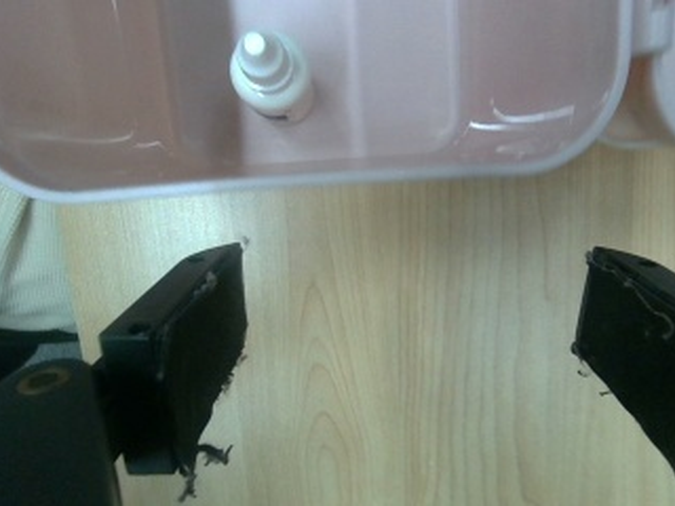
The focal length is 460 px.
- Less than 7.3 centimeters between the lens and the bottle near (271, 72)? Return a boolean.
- false
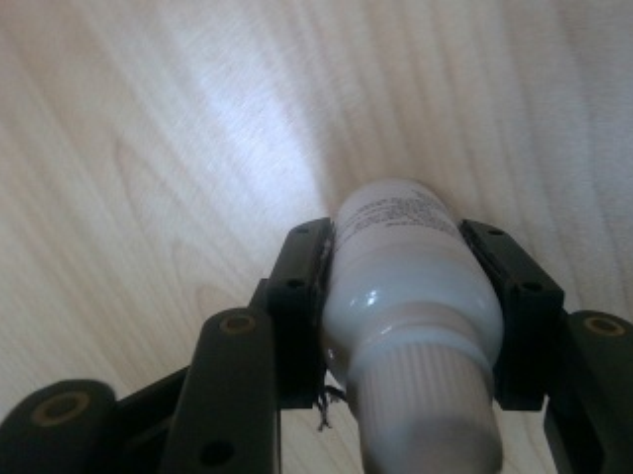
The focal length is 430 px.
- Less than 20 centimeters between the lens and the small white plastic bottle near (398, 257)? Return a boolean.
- true
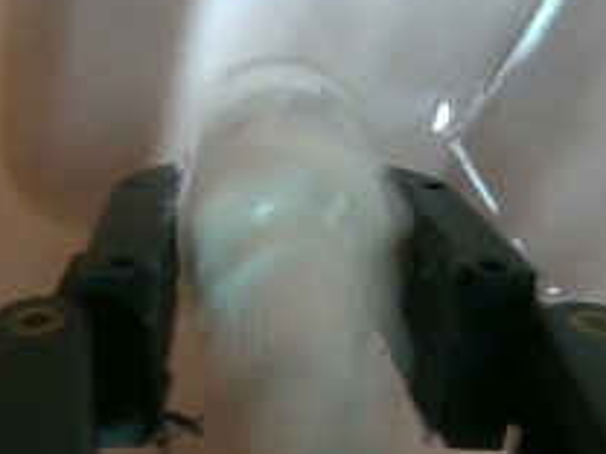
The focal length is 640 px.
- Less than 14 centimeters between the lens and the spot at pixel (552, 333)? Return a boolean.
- true
